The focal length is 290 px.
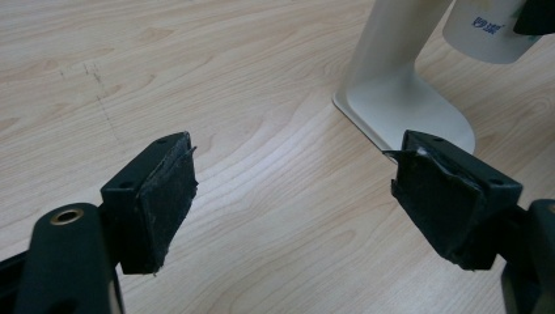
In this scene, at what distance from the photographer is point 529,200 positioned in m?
0.25

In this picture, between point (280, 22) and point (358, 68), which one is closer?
point (358, 68)

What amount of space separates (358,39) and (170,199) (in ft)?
1.12

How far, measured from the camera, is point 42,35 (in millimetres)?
293

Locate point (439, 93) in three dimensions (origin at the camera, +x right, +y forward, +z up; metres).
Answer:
(0.181, 0.316, 0.071)

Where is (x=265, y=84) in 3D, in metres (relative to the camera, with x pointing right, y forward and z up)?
(-0.013, 0.292, 0.075)

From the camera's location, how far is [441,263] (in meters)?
0.21

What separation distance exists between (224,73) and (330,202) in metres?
0.17

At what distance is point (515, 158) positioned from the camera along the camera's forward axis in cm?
27.5

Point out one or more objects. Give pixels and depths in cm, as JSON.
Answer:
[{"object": "bottom cup", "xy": [487, 33], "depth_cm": 17.9}]

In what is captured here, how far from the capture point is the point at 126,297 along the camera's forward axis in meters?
0.17

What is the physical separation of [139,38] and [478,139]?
0.37 metres

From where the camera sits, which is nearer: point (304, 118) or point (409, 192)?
point (409, 192)

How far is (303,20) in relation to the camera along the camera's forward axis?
36.7cm

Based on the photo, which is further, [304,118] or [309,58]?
[309,58]

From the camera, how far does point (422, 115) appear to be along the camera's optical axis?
0.908 feet

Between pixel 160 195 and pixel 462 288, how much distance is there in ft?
0.72

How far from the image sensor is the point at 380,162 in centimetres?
25.4
